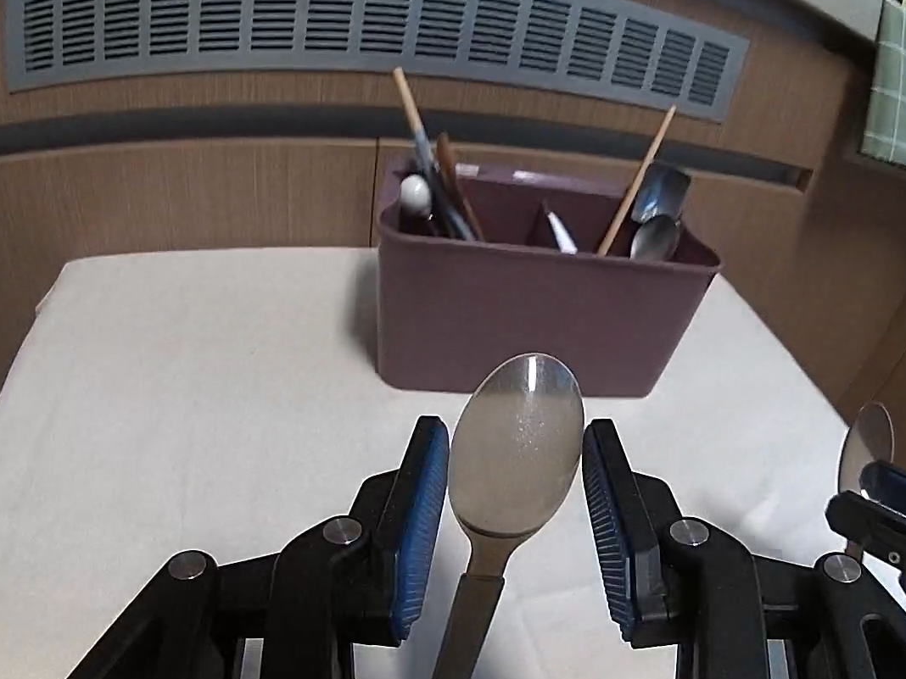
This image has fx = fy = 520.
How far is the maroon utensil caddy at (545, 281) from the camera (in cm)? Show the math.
Actual size ≈ 17.6 cm
Edges: (378, 276), (707, 286)
Apparent size = √((707 - 378)² + (286 - 276)²) = 329 px
Distance = focal length · actual size / apparent size = 520 · 17.6 / 329 = 27.8 cm
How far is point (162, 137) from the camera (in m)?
0.308
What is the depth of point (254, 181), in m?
0.344
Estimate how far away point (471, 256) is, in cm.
24.4
